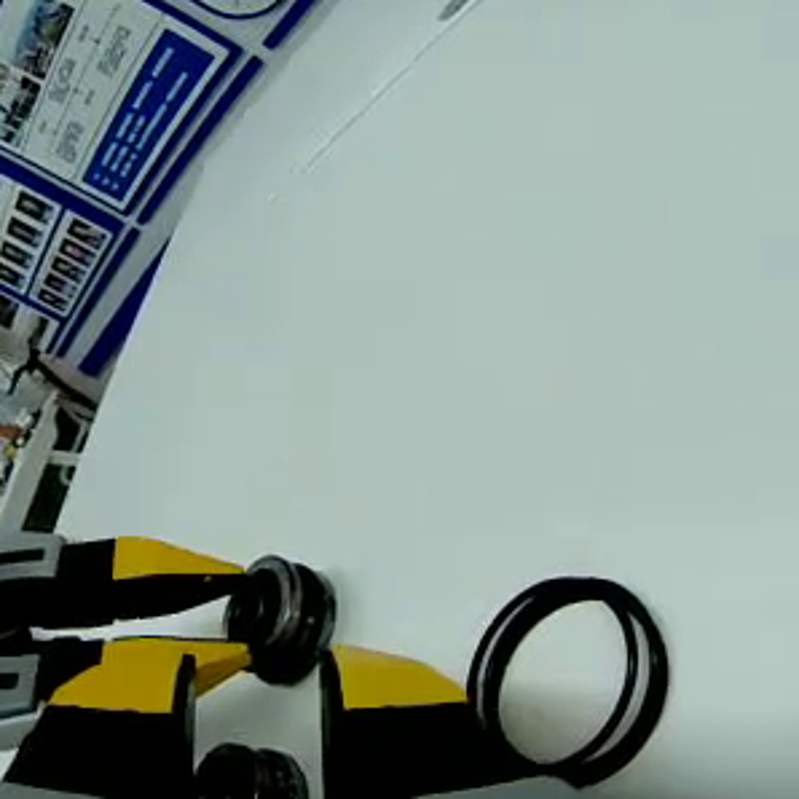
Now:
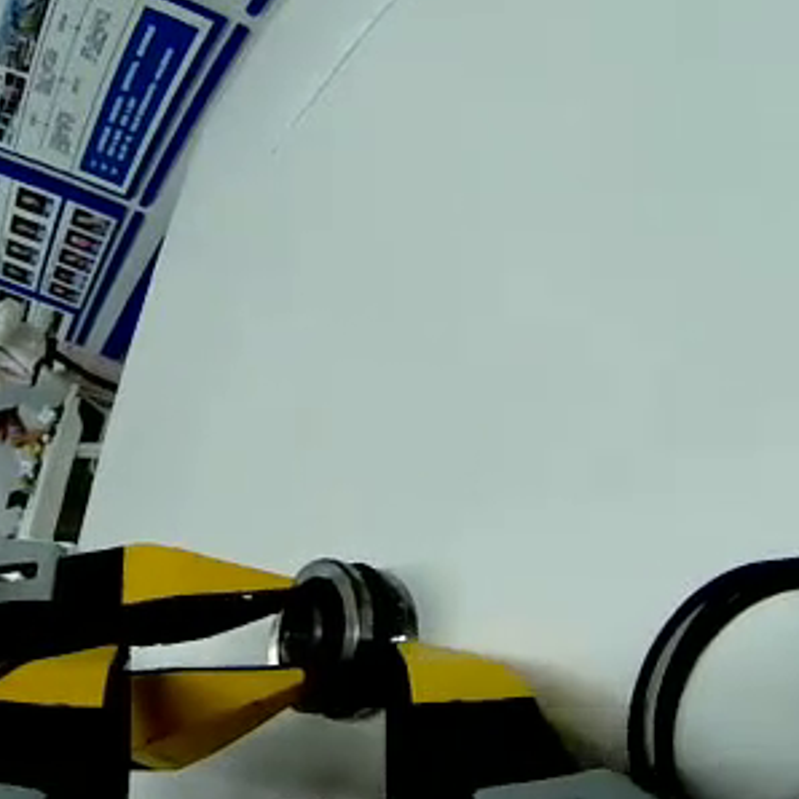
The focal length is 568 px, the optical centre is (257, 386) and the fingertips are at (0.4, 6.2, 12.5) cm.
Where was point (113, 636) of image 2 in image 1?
[104, 609]
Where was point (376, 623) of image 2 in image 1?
[303, 606]
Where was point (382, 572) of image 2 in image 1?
[315, 571]
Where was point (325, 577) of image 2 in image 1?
[270, 569]
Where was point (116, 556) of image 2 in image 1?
[109, 545]
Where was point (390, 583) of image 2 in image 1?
[319, 579]
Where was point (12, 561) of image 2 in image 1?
[23, 547]
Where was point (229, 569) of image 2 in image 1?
[195, 558]
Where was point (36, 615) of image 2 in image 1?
[41, 590]
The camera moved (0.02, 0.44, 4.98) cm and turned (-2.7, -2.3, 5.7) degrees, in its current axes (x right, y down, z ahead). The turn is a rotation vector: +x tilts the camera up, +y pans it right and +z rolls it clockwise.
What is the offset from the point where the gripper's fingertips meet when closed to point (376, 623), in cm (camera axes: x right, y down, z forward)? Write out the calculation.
Same point in image 1: (303, 606)
Lens distortion: large, but it has little effect on this depth
Corrected for the turn = (303, 606) rotated by (2.7, 2.3, -5.7) degrees = (345, 570)
Shift in y = 570 - 623 = -53 px
Pixels from centre = 570 - 386 = 184 px
Depth = (focal length · move down - pixels from centre · move ahead) / shift = (568 · 0.44 - 184 · 4.98) / (-53) = (249.92 - 916.32) / (-53) = -666.4 / (-53) = 12.6 cm
Right of the camera ≈ 2.8 cm
Down from the camera ≈ 5.7 cm
Offset = (right, down, depth) - fingertips = (2.8, 5.7, 12.6) - (0.4, 6.2, 12.5) = (2.4, -0.5, 0.1) cm
Between the fingers? maybe
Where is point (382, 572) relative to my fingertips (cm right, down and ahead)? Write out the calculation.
Same point in image 1: (315, 571)
Lens distortion: small
Corrected for the turn = (315, 571) rotated by (2.7, 2.3, -5.7) degrees = (354, 535)
Shift in y = 535 - 572 = -37 px
Pixels from centre = 535 - 386 = 149 px
Depth = (focal length · move down - pixels from centre · move ahead) / shift = (568 · 0.44 - 149 · 4.98) / (-37) = (249.92 - 742.02) / (-37) = -492.1 / (-37) = 13.3 cm
Right of the camera ≈ 3.1 cm
Down from the camera ≈ 4.6 cm
Offset = (right, down, depth) - fingertips = (3.1, 4.6, 13.3) - (0.4, 6.2, 12.5) = (2.7, -1.6, 0.8) cm
Between the fingers? maybe
